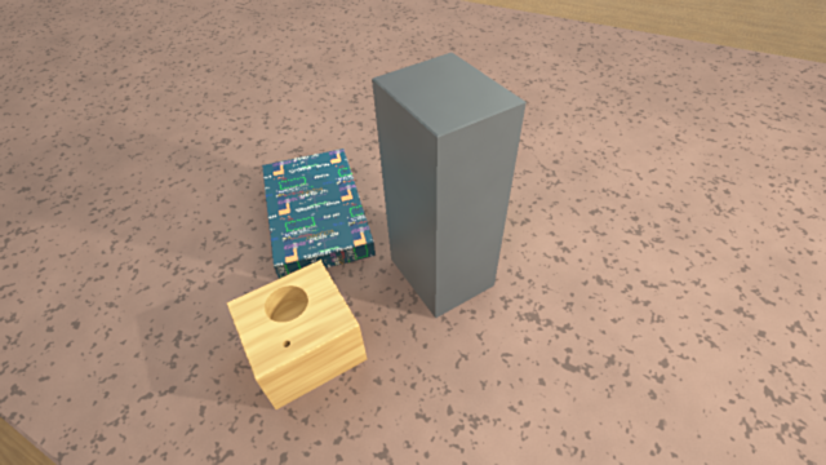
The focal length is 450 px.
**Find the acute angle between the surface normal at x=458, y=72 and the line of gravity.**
Roughly 0 deg

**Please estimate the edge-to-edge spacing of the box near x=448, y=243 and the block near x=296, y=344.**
Roughly 2.2 inches

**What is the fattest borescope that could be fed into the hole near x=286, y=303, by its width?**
Roughly 1.1 inches

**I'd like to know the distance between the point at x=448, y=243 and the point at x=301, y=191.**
Roughly 7.0 inches

